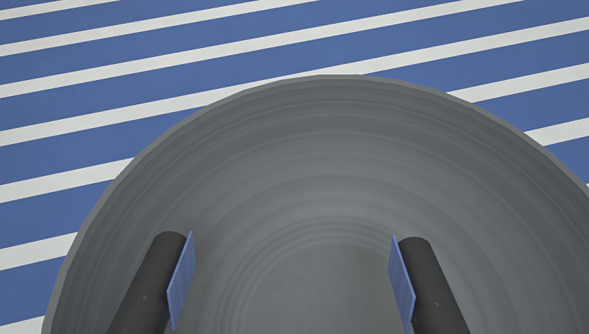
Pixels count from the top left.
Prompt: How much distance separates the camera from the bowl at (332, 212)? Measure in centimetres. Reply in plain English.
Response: 21.4 centimetres, roughly.

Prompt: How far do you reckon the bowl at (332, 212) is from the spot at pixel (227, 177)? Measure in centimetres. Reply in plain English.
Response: About 5.5 centimetres apart.

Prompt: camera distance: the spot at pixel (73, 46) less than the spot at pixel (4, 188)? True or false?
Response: False

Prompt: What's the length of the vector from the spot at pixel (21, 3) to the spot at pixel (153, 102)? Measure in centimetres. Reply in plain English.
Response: approx 15.3 centimetres

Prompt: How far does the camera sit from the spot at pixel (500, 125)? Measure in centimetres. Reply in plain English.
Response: 17.5 centimetres or so.

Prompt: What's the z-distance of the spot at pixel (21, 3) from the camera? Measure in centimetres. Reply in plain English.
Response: Looks like 31.8 centimetres.

